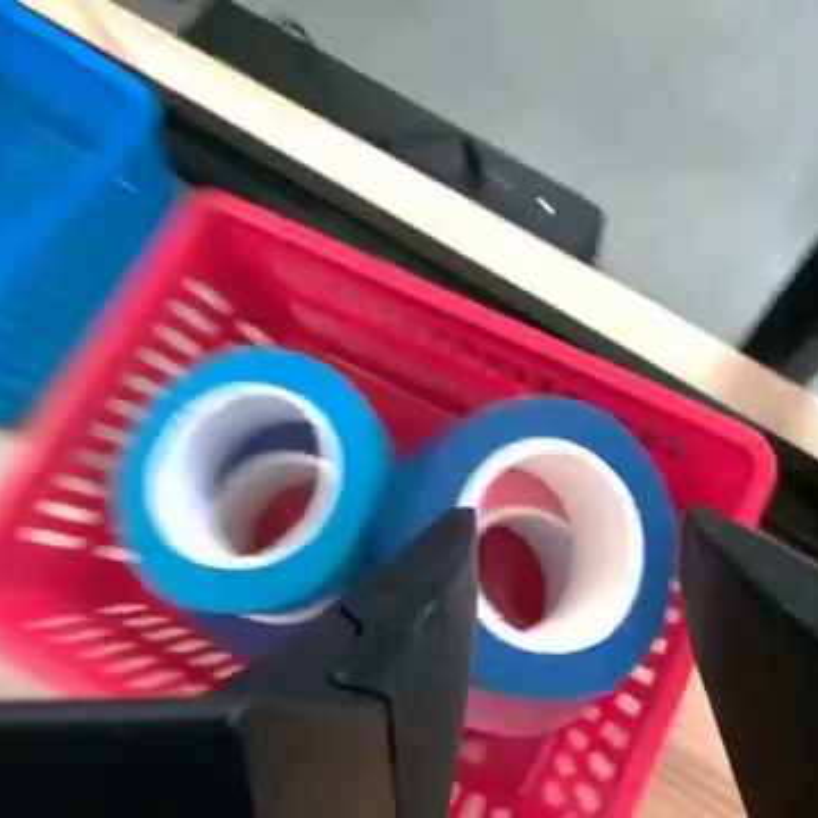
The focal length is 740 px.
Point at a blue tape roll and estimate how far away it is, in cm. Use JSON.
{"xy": [264, 401], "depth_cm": 17.0}
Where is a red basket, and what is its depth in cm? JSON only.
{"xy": [244, 282], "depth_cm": 19.4}
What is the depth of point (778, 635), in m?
0.074
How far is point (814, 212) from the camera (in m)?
1.095
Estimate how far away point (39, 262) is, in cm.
18.5
